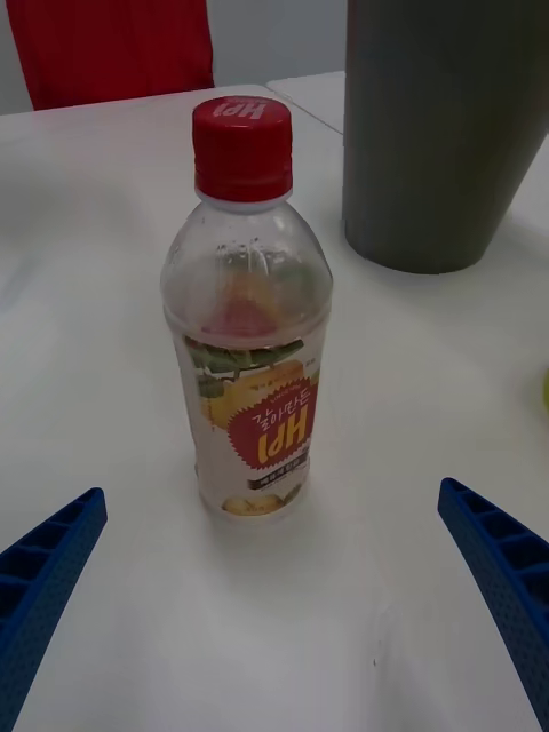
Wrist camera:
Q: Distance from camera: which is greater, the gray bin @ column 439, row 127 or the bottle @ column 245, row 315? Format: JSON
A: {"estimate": "gray bin"}
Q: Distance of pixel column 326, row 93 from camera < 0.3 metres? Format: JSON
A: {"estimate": false}
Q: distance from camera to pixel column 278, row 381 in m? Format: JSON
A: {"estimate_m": 0.175}
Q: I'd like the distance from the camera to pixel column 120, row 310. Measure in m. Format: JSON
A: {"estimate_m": 0.393}
